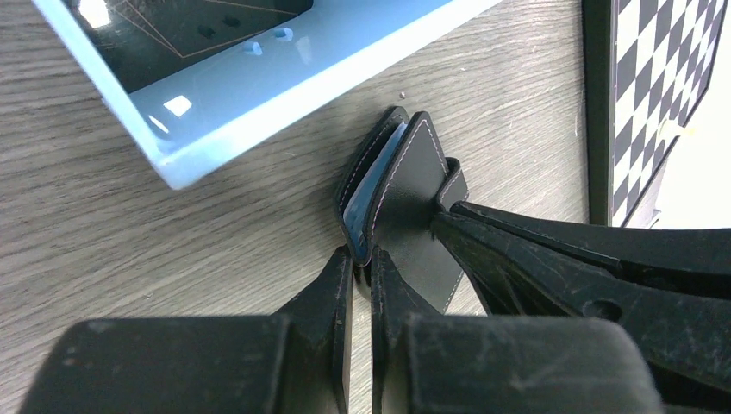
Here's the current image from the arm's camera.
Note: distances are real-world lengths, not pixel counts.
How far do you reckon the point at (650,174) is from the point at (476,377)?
52.2 centimetres
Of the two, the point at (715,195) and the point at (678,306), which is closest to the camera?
the point at (678,306)
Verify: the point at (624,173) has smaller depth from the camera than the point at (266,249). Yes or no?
no
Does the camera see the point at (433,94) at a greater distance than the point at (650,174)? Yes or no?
no
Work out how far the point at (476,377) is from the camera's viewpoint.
3.1 centimetres
